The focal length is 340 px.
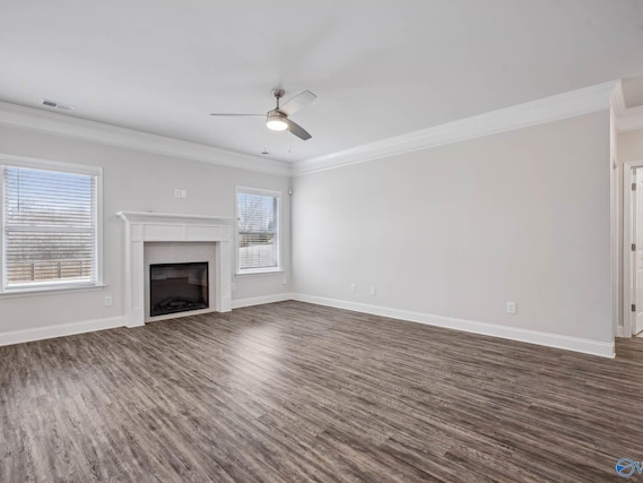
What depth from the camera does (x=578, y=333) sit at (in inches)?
142

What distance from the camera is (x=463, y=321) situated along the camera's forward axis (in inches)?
176

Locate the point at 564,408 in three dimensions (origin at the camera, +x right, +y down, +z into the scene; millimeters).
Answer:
(1745, 1201, 2402)

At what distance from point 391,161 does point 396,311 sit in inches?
92.6

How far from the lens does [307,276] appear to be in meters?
6.62

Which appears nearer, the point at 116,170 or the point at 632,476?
the point at 632,476

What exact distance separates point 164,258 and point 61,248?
1.30 m

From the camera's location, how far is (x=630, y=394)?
263 centimetres

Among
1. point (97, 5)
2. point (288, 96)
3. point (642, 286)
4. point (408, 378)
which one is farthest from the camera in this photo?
point (642, 286)

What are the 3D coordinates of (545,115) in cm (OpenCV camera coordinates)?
(255, -143, 381)

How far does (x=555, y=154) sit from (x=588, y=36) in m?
1.43

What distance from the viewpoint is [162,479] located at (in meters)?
1.72

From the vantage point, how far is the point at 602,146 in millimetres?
3475

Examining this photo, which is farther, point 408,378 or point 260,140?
point 260,140

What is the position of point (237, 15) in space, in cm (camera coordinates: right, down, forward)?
(-59, -160, 239)

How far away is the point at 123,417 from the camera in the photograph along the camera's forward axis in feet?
7.66

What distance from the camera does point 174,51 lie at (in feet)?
9.31

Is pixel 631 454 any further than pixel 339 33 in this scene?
No

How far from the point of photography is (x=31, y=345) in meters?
3.92

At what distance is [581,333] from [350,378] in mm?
2610

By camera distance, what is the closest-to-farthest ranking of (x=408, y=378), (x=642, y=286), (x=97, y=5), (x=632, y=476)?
(x=632, y=476) → (x=97, y=5) → (x=408, y=378) → (x=642, y=286)

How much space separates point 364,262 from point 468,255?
1730 mm

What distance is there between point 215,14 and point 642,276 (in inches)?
229
